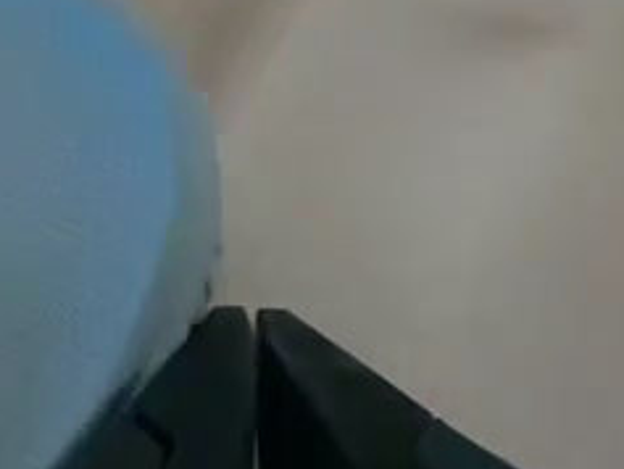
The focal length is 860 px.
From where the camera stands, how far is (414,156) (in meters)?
0.136

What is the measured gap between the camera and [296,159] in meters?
0.132

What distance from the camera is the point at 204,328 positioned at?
3.85 inches

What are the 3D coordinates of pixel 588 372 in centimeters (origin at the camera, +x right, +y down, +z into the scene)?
(3.8, 1.9, 12.9)

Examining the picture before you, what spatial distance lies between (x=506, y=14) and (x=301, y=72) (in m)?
0.037

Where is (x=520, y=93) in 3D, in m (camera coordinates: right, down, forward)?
(0.033, -0.023, 0.143)

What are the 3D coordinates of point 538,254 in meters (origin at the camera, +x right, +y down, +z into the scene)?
(0.033, 0.003, 0.134)

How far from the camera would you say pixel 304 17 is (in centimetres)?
14.1

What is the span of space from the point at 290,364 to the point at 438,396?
4.2 cm

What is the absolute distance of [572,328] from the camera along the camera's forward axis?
13.1cm

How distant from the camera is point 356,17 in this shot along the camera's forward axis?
0.143 m

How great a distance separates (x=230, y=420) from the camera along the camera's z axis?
7.4 centimetres

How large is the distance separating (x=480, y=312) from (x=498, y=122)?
1.24 inches

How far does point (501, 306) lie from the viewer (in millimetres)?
130

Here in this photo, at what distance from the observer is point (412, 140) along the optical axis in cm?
13.7

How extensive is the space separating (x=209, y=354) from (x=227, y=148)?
0.048m

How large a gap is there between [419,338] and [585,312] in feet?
0.082
